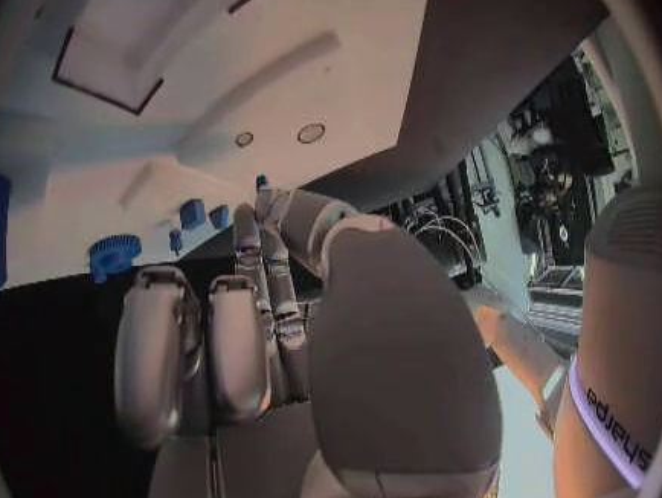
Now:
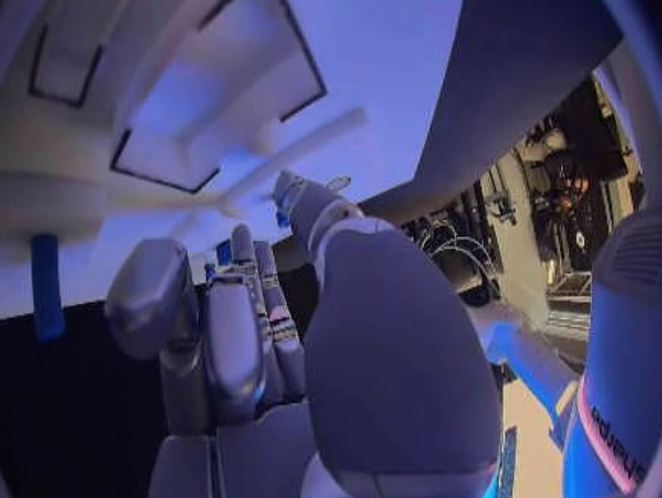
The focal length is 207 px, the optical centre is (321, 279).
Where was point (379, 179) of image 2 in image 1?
[358, 138]
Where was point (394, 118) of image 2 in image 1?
[372, 55]
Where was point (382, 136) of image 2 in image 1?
[359, 78]
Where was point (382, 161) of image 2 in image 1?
[360, 112]
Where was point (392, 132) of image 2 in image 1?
[371, 73]
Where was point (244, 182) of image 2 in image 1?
[203, 121]
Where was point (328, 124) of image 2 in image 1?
[296, 50]
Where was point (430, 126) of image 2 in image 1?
[414, 75]
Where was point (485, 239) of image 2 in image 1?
[471, 223]
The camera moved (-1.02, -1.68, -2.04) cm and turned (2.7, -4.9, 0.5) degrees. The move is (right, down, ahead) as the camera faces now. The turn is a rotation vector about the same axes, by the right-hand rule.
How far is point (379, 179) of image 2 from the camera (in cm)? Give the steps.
In image 1: (358, 138)
Lens distortion: too large to triangulate
Estimated depth ≈ 20.2 cm
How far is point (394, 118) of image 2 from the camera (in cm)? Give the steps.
In image 1: (372, 55)
Lens distortion: too large to triangulate
Estimated depth ≈ 11.3 cm
